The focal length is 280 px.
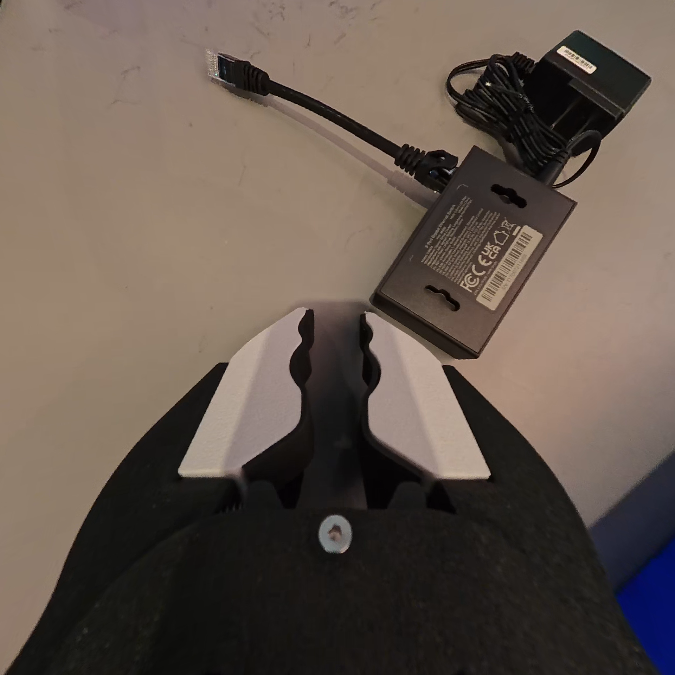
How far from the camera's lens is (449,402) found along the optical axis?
80 millimetres

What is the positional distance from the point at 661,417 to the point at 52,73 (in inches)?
15.22

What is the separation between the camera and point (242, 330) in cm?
14.3

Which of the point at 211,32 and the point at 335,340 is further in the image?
the point at 211,32

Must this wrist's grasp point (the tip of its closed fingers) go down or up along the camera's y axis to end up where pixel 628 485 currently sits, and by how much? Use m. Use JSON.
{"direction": "down", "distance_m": 0.081}

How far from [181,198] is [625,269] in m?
0.25

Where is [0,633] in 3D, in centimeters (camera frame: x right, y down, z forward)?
(-13.6, 11.9, 11.4)

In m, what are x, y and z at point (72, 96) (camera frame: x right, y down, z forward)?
(-0.155, -0.140, 0.165)

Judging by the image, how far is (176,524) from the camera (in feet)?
0.17

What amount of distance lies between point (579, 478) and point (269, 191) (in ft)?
0.71

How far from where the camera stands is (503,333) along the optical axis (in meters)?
0.15

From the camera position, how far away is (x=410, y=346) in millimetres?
102

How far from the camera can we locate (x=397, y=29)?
0.608ft

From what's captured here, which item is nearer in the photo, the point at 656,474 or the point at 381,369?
the point at 381,369

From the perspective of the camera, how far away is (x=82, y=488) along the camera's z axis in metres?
0.13

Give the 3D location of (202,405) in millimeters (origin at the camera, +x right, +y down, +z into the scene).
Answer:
(-37, 18, 77)

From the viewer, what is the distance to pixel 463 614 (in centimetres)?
4.1

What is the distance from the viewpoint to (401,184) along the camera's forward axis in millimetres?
163

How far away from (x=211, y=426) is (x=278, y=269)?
3.87 inches

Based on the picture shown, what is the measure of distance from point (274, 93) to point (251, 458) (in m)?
0.19

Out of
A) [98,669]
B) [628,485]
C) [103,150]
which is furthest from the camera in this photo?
[103,150]

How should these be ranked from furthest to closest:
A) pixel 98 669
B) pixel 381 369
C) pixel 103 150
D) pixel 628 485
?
1. pixel 103 150
2. pixel 628 485
3. pixel 381 369
4. pixel 98 669

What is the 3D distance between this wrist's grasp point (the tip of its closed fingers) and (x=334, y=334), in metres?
0.009

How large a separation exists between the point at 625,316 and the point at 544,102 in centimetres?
13.1

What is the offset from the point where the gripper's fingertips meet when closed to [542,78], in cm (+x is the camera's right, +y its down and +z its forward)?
(11.6, -13.6, 1.8)

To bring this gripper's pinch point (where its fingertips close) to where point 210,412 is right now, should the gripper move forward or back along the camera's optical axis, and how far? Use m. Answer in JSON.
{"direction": "back", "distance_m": 0.068}

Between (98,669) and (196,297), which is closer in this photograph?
(98,669)
